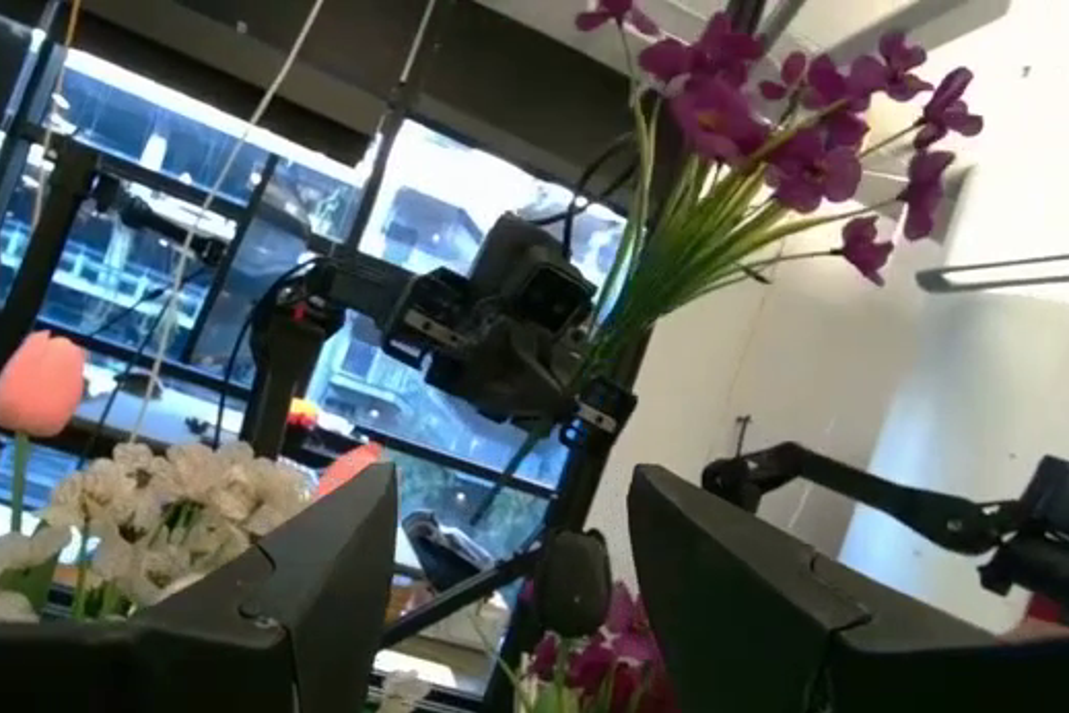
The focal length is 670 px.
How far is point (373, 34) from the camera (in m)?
3.282
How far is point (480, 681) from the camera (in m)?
0.885
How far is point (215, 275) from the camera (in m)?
1.055
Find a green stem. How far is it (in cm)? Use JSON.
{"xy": [23, 439], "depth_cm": 29.7}
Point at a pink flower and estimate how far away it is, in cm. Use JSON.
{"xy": [42, 380], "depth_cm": 29.7}
